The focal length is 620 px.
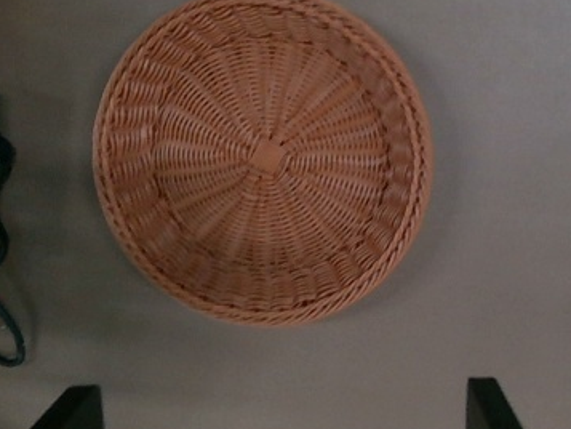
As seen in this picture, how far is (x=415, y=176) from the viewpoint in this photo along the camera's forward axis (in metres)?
0.52

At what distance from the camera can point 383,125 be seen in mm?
553

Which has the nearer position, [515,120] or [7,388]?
[515,120]

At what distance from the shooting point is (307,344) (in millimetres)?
627

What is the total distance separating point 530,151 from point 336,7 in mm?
223

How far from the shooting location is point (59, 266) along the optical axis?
64.9 cm

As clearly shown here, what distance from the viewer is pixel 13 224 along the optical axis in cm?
64.7

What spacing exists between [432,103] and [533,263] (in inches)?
7.19

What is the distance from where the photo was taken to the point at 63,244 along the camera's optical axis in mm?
644

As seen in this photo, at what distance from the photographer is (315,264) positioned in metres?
0.59

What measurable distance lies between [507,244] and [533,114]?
0.411ft

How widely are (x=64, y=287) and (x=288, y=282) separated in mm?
230

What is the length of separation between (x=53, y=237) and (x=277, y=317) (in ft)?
0.79

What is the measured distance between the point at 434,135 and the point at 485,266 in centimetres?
13.7

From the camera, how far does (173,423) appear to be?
2.194 ft

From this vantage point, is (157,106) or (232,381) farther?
(232,381)

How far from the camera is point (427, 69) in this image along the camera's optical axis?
0.55 meters

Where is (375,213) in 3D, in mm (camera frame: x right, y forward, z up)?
(83, 567, 1)

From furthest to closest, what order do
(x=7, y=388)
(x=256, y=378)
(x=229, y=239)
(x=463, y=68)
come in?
(x=7, y=388) > (x=256, y=378) > (x=229, y=239) > (x=463, y=68)

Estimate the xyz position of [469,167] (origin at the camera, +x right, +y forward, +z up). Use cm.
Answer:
(17.3, 56.4, 4.4)

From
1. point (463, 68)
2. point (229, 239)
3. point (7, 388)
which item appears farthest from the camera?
point (7, 388)

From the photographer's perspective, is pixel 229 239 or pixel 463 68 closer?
pixel 463 68

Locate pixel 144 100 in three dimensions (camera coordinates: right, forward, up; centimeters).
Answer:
(-12.2, 56.3, 10.2)
